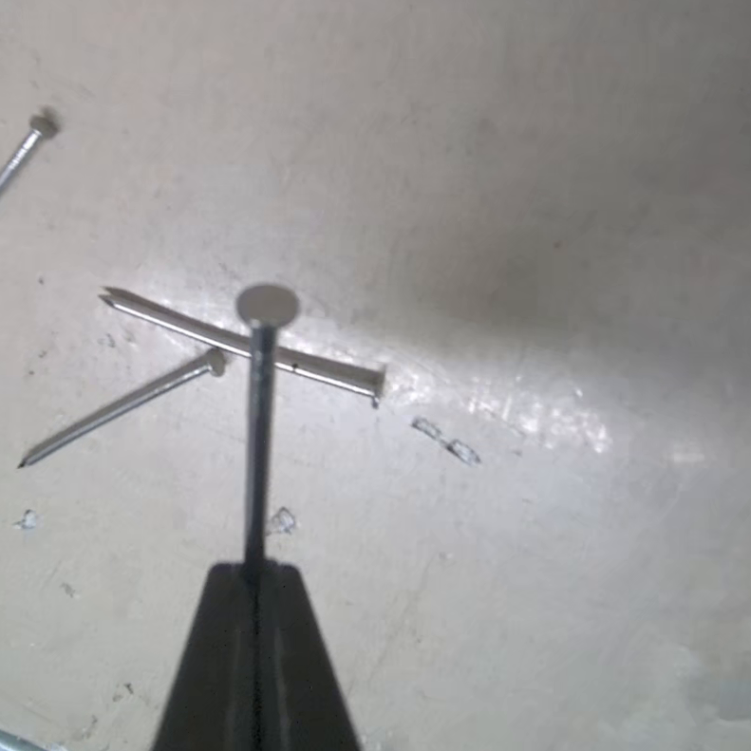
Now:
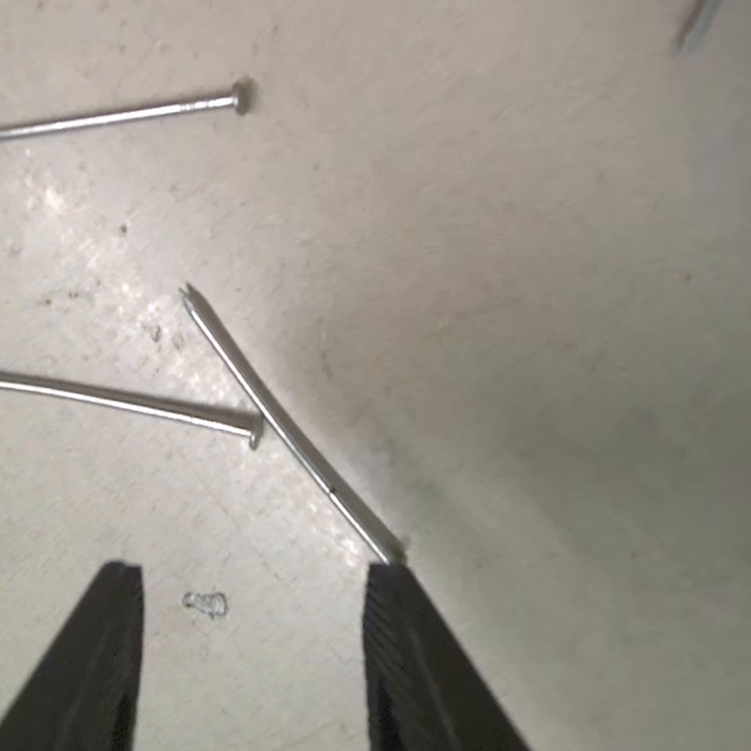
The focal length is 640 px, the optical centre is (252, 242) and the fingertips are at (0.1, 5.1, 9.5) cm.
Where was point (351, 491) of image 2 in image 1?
[314, 357]
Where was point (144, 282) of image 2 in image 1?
[78, 309]
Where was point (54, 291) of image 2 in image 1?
[30, 360]
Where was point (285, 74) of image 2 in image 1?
[63, 85]
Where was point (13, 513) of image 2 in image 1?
[110, 547]
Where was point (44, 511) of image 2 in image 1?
[127, 531]
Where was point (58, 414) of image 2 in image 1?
[89, 450]
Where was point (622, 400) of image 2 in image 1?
[454, 127]
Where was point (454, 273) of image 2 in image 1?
[267, 132]
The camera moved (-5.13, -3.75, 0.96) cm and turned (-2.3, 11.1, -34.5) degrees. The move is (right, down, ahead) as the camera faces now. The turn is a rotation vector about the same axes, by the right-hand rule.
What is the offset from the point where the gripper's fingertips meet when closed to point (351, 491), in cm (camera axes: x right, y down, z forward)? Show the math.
Match in image 1: (314, 357)
Lens distortion: small
With the camera's turn undone = (314, 357) rotated by (2.3, -11.1, 34.5) degrees = (128, 312)
Parallax in x = 128 - 351 = -223 px
Pixels from centre = 128 - 252 = -124 px
Depth = (focal length × move right - pixels from centre × move ahead) / parallax = (640 × (-5.13) - (-124) × 0.96) / (-223) = (-3283.2 - (-119.04)) / (-223) = -3164.16 / (-223) = 14.2 cm
Right of the camera ≈ 2.2 cm
Down from the camera ≈ 5.1 cm
From the fingertips = (right, down, depth) - fingertips = (2.2, 5.1, 14.2) - (0.1, 5.1, 9.5) = (2.1, 0.0, 4.7) cm
Would closing now pinch that exact spot? no
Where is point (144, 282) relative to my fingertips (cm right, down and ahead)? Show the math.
Match in image 1: (78, 309)
Lens distortion: small
With the camera's turn undone = (78, 309) rotated by (2.3, -11.1, 34.5) degrees = (-57, 132)
Parallax in x = -57 - 144 = -201 px
Pixels from centre = -57 - 252 = -309 px
Depth = (focal length × move right - pixels from centre × move ahead) / parallax = (640 × (-5.13) - (-309) × 0.96) / (-201) = (-3283.2 - (-296.64)) / (-201) = -2986.56 / (-201) = 14.9 cm
Right of the camera = (x - centre x) × depth / focal length = (144 - 252) × 14.9 / 640 = -2.5 cm
Down from the camera = (y - centre y) × depth / focal length = (282 - 242) × 14.9 / 640 = 0.9 cm
From the fingertips = (right, down, depth) - fingertips = (-2.5, 0.9, 14.9) - (0.1, 5.1, 9.5) = (-2.6, -4.2, 5.4) cm
Would closing now pinch that exact spot? no
